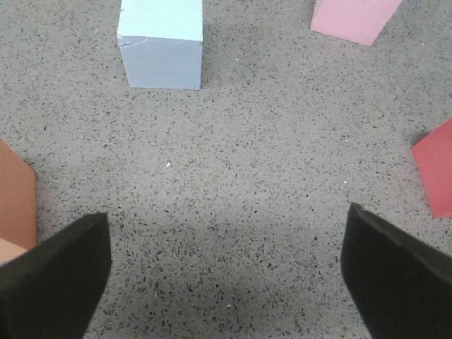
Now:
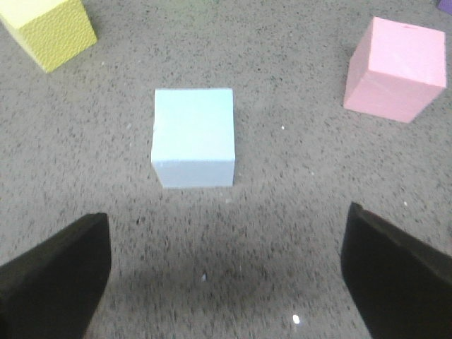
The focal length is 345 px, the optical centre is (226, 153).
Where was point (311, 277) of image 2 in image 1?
[274, 170]
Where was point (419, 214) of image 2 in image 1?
[377, 121]
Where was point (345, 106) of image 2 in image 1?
[312, 28]
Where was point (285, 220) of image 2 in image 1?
[251, 121]
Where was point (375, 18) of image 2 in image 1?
out of view
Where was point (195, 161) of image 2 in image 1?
[162, 40]
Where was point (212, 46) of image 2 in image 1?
out of view
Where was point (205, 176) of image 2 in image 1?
[173, 70]
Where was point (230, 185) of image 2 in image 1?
[198, 88]
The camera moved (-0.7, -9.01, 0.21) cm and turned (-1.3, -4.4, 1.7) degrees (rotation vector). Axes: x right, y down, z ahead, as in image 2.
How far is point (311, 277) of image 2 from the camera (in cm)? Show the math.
Same point in image 1: (274, 170)
Lens distortion: small
Corrected for the turn = (274, 170) rotated by (1.3, 4.4, -1.7) degrees = (302, 160)
Shift in y = 160 − 277 = -117 px
Pixels from centre = 160 − 153 = 7 px
Depth = (focal length × move down − pixels from centre × move ahead) / shift = (345 × (-9.01) − 7 × 0.21) / (-117) = (-3108.45 − 1.47) / (-117) = -3109.92 / (-117) = 26.6 cm
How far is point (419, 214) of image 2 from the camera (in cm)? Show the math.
Same point in image 1: (377, 121)
Lens distortion: small
Corrected for the turn = (377, 121) rotated by (1.3, 4.4, -1.7) degrees = (409, 107)
Shift in y = 107 − 214 = -107 px
Pixels from centre = 107 − 153 = -46 px
Depth = (focal length × move down − pixels from centre × move ahead) / shift = (345 × (-9.01) − (-46) × 0.21) / (-107) = (-3108.45 − (-9.66)) / (-107) = -3098.79 / (-107) = 29.0 cm
